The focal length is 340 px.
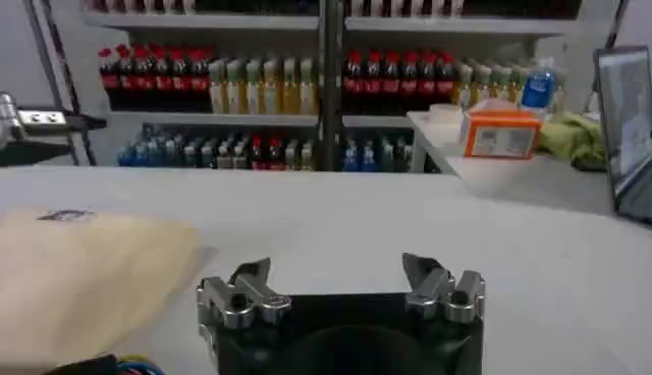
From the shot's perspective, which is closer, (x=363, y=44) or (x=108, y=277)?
(x=108, y=277)

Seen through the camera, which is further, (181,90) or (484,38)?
(484,38)

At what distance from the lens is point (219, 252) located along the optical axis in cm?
42.4

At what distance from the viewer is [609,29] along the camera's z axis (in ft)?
4.015

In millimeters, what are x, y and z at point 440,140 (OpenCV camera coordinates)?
(292, -142, 889)

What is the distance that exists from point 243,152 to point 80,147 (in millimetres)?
1327

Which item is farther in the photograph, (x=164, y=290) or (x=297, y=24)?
(x=297, y=24)

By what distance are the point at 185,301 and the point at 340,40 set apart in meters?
1.060

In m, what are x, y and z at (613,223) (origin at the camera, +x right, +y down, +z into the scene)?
(0.432, 0.045, 0.508)

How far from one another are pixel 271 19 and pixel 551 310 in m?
1.260

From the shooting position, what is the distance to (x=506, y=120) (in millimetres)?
718

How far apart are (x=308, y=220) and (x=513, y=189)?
15.37 inches

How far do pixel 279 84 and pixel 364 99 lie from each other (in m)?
0.343

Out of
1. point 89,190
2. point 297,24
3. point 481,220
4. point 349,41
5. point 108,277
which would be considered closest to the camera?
point 108,277

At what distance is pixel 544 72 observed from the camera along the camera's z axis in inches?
32.08

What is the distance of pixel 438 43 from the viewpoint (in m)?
1.507

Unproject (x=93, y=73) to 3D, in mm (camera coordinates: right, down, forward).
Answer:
(-1179, -597, 1661)

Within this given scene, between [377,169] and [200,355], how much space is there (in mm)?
1219

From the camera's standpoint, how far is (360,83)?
1.313m

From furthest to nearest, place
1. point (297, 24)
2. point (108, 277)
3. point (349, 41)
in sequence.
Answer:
point (349, 41) → point (297, 24) → point (108, 277)

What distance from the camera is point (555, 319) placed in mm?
335

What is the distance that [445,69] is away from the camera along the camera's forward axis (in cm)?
130.5

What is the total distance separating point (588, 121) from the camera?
0.794 m
